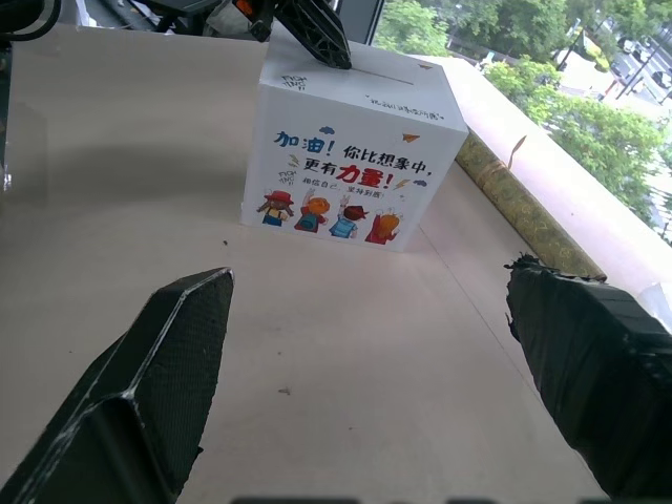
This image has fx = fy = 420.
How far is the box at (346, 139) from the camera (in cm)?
35.5
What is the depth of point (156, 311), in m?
0.072
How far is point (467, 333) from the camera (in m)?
0.368
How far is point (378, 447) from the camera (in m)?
0.278
